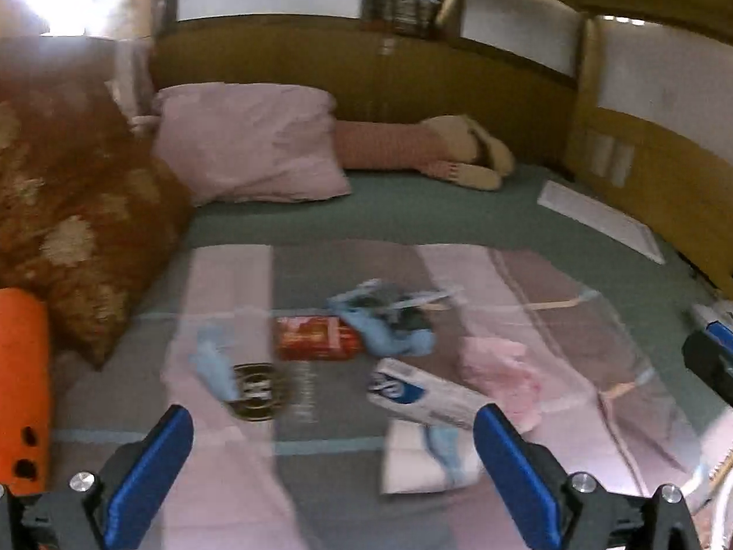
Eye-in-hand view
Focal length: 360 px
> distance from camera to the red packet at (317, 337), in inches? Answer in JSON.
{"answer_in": 16.7}
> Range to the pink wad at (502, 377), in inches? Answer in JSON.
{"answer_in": 14.6}
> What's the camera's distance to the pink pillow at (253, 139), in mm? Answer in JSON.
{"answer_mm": 777}
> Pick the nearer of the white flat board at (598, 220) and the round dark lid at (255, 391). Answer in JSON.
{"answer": "round dark lid"}
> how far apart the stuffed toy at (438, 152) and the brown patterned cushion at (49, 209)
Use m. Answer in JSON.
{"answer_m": 1.036}
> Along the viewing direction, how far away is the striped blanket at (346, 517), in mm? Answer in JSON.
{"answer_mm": 277}
